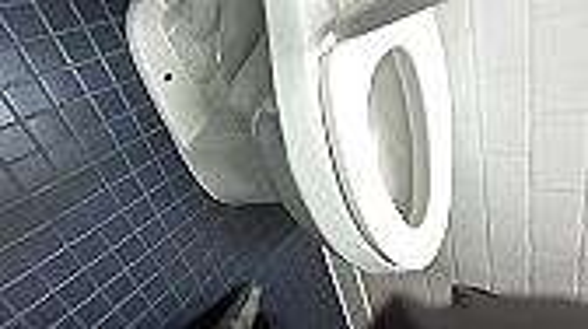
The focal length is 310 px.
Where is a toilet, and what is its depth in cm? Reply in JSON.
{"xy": [295, 82], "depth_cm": 33.6}
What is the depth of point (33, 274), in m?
0.514
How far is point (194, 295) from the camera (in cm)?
72.9
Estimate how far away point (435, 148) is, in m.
0.543
